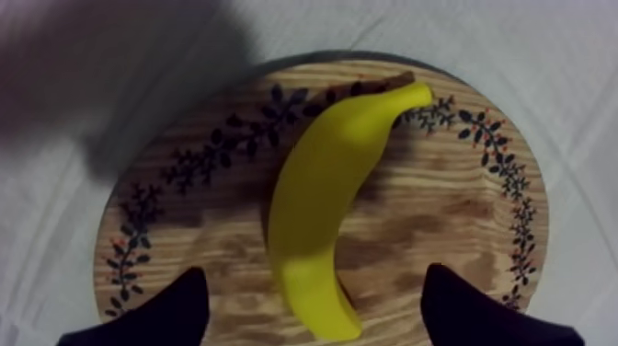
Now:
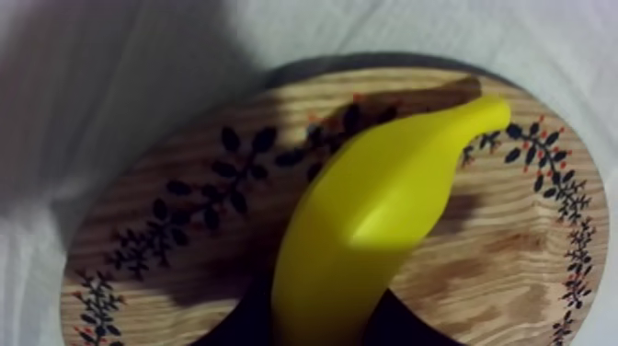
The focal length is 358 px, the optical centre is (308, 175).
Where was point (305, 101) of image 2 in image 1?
[328, 74]
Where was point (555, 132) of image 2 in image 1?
[498, 122]
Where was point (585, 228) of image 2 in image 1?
[526, 207]
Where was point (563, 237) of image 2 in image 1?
[507, 211]
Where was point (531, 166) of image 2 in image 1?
[478, 144]
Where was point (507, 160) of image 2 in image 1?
[459, 137]
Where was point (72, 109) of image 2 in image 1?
[159, 58]
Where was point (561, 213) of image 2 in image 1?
[504, 189]
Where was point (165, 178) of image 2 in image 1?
[227, 114]
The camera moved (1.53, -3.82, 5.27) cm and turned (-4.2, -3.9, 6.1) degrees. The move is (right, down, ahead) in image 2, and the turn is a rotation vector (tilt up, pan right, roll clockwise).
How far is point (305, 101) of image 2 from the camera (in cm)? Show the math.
In image 1: (328, 74)
Lens distortion: small
Corrected for the turn = (328, 74) rotated by (4.2, 3.9, -6.1) degrees = (341, 42)
Parallax in y = 42 - 101 = -59 px
Pixels from centre = 42 - 175 = -133 px
Depth = (focal length * move down - pixels from centre * move ahead) / parallax = (358 * (-3.82) - (-133) * 5.27) / (-59) = (-1367.56 - (-700.91)) / (-59) = -666.65 / (-59) = 11.3 cm
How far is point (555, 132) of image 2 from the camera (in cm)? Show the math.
In image 1: (498, 122)
Lens distortion: too large to triangulate
Depth by eye: about 12.0 cm
